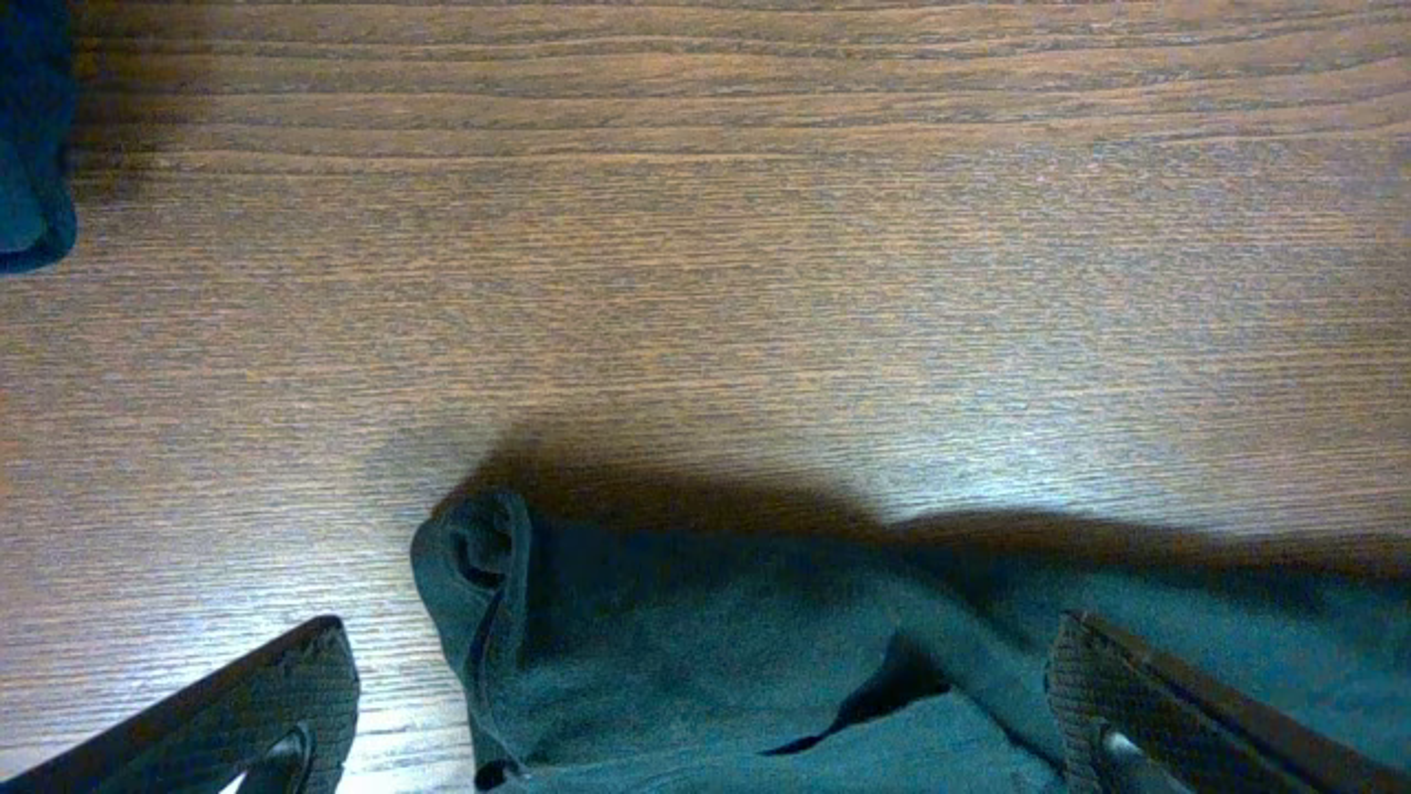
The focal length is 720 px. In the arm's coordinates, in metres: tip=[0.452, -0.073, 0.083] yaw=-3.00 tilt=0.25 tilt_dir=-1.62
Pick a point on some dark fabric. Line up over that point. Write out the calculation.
Dark fabric: at (36, 62)
Going straight down, the gripper lands at: (688, 459)
Error right in the image ≈ -0.129 m
Error up in the image ≈ 0.086 m
Image right, in the arm's axes = (cos(yaw), sin(yaw)) = (cos(-3.00), sin(-3.00)) = (-0.990, -0.141)
Image up, in the arm's axes = (-sin(yaw), cos(yaw)) = (0.141, -0.990)
Move = error right × image right + error up × image up = -0.129 × (-0.990, -0.141) + 0.086 × (0.141, -0.990) = (0.140, -0.067) m
New position = tip + move = (0.452, -0.073) + (0.140, -0.067) = (0.592, -0.140) m
Distance to move = √(0.140² + (-0.067)²) = 0.155 m
Lined up to begin with (within 0.02 m)? 0.155 ≥ 0.02, so no
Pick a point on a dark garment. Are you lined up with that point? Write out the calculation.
Dark garment: at (684, 662)
Going straight down, the gripper lands at: (688, 459)
Error right in the image ≈ -0.001 m
Error up in the image ≈ -0.048 m
Image right, in the arm's axes = (cos(yaw), sin(yaw)) = (cos(-3.00), sin(-3.00)) = (-0.990, -0.141)
Image up, in the arm's axes = (-sin(yaw), cos(yaw)) = (0.141, -0.990)
Move = error right × image right + error up × image up = -0.001 × (-0.990, -0.141) + (-0.048) × (0.141, -0.990) = (-0.006, 0.048) m
New position = tip + move = (0.452, -0.073) + (-0.006, 0.048) = (0.446, -0.025) m
Distance to move = √((-0.006)² + 0.048²) = 0.048 m
Lined up (within 0.02 m)? 0.048 ≥ 0.02, so no
